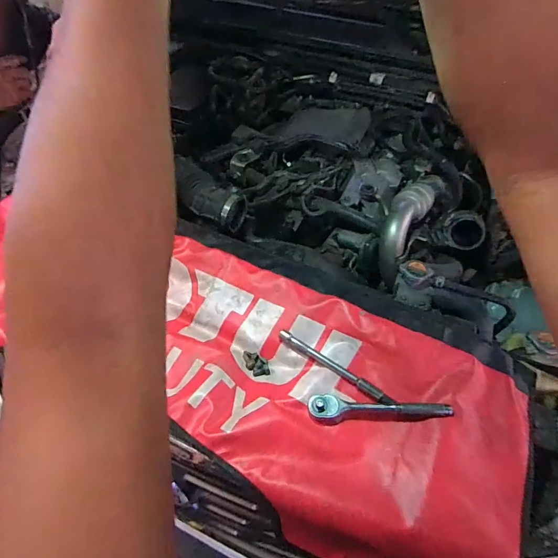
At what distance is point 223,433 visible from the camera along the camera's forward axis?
50.3 cm

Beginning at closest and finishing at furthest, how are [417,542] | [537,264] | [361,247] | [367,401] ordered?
[537,264]
[417,542]
[367,401]
[361,247]

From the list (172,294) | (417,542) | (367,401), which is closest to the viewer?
(417,542)

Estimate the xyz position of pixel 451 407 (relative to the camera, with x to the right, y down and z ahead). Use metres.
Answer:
(0.245, 0.182, 0.526)

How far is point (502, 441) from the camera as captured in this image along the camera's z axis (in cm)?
50.2

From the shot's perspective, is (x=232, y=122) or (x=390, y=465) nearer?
(x=390, y=465)

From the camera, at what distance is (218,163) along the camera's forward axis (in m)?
0.962

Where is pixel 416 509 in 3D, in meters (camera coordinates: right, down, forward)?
(0.172, 0.287, 0.463)

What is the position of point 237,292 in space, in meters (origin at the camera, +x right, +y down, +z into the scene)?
(-0.071, 0.023, 0.643)

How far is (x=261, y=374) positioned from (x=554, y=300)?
18.20 inches

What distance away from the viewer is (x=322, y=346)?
0.597 m

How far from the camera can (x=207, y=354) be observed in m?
0.599

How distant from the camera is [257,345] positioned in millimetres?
607

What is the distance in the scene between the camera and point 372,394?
0.549 meters

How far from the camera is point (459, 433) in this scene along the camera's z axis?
51.3cm

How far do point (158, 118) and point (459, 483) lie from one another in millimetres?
540

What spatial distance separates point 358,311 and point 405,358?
10.0 centimetres

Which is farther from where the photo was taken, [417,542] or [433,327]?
[433,327]

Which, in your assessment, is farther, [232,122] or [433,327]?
[232,122]

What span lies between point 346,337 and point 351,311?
4.4 cm

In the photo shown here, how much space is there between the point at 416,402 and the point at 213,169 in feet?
2.416

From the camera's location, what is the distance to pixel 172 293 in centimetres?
65.5

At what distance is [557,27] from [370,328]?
0.468m
